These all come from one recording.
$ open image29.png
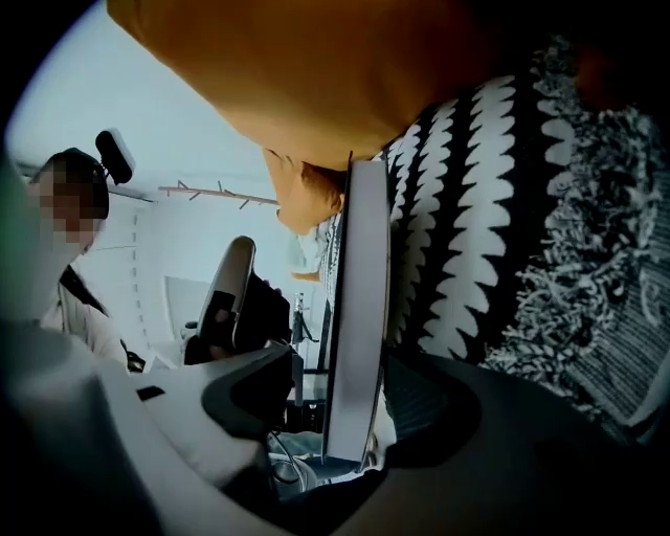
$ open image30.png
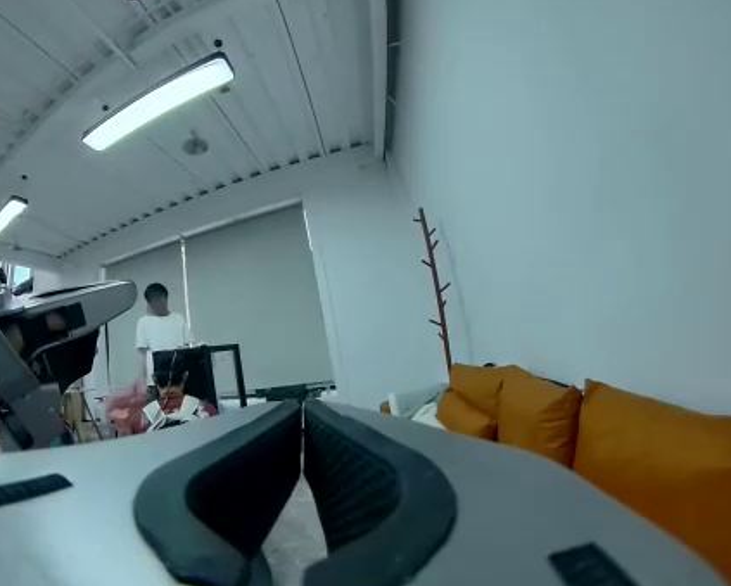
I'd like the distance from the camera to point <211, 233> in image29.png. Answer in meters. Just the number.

1.72

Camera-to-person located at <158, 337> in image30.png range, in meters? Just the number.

1.83

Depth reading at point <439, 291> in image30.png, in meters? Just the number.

1.88

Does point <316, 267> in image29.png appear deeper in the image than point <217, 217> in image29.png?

no

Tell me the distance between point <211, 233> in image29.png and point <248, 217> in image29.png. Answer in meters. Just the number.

0.56

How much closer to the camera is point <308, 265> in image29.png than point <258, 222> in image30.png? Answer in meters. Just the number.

2.21

